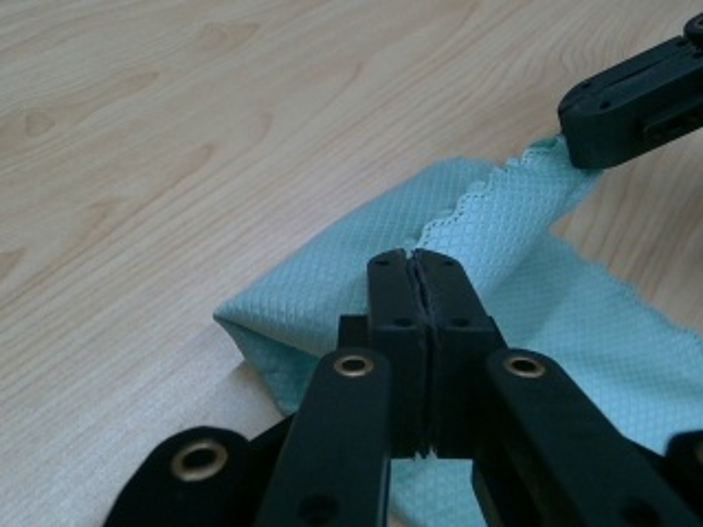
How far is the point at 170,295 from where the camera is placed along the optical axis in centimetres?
16.6

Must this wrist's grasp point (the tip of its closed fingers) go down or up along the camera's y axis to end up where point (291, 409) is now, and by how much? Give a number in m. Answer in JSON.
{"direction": "down", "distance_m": 0.036}

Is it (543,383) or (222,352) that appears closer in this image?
(543,383)

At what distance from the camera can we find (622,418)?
0.15 meters

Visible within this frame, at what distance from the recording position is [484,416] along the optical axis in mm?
69

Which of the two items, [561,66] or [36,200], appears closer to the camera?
[36,200]

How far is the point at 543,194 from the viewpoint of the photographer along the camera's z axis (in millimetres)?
137

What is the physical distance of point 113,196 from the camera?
188mm

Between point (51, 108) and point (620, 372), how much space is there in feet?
0.83

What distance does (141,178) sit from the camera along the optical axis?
0.638 ft

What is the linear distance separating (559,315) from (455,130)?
11.0 centimetres

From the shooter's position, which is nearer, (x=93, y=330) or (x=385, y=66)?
(x=93, y=330)

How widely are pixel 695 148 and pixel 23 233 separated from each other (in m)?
0.31

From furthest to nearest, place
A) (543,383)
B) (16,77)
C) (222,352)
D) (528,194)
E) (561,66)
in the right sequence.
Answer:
1. (561,66)
2. (16,77)
3. (222,352)
4. (528,194)
5. (543,383)

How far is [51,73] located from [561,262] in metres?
0.24

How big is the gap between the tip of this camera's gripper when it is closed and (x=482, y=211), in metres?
0.04

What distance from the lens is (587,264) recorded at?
183mm

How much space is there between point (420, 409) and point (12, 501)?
121 millimetres

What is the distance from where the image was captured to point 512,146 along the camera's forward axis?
0.23m

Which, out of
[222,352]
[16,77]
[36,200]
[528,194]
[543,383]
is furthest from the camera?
[16,77]

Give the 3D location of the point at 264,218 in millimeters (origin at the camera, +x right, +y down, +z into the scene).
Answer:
(-34, -18, 189)

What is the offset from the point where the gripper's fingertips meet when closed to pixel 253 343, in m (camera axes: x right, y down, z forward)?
(-0.041, 0.017, 0.028)

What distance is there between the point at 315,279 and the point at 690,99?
0.378 ft

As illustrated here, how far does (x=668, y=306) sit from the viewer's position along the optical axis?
0.19 m

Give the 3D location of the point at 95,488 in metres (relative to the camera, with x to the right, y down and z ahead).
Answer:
(-0.070, 0.062, 0.131)

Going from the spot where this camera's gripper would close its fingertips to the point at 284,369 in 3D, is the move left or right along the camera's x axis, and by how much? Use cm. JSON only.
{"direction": "left", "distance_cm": 3.3}

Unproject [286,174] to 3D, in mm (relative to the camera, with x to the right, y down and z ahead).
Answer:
(-27, -38, 203)
